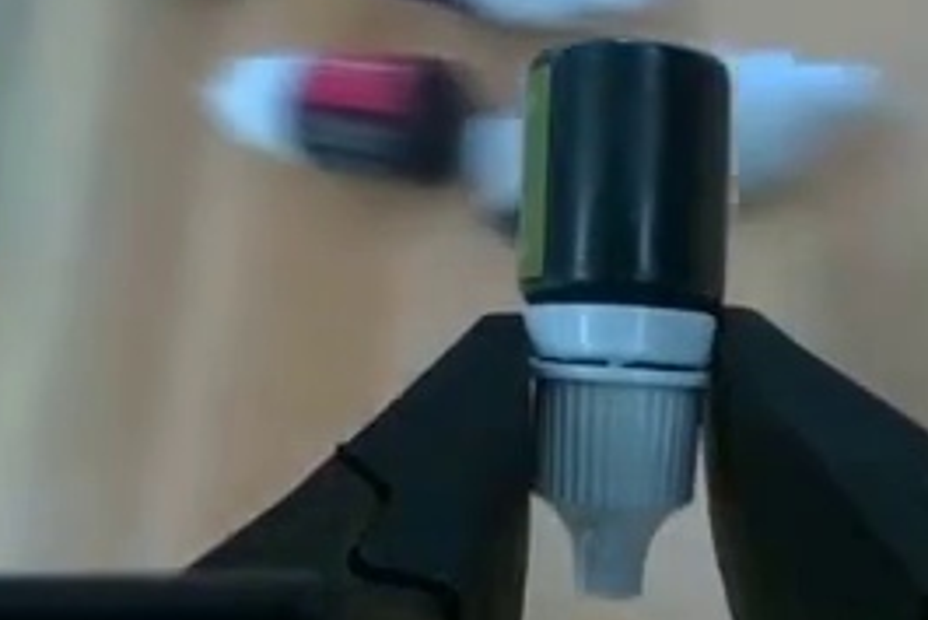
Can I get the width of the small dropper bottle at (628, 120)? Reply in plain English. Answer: The small dropper bottle at (628, 120) has a width of 1.6 centimetres.
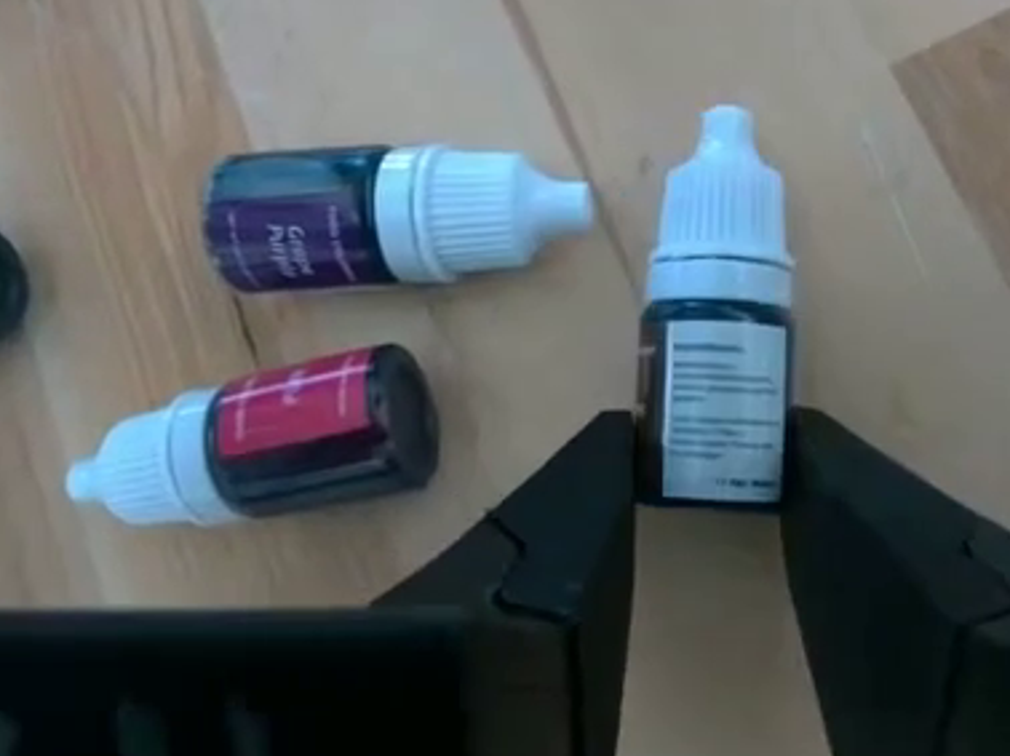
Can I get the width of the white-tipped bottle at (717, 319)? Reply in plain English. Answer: The white-tipped bottle at (717, 319) has a width of 1.6 centimetres.
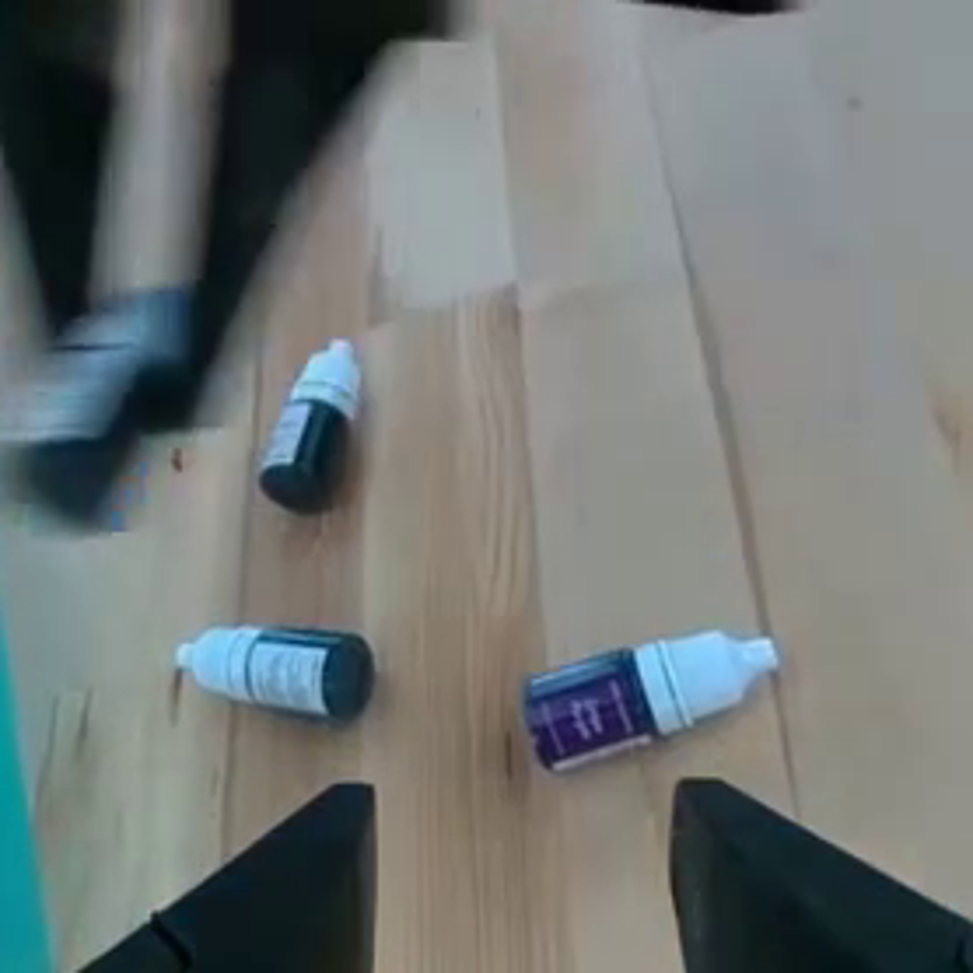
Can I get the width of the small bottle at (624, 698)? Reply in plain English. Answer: The small bottle at (624, 698) has a width of 1.6 centimetres.
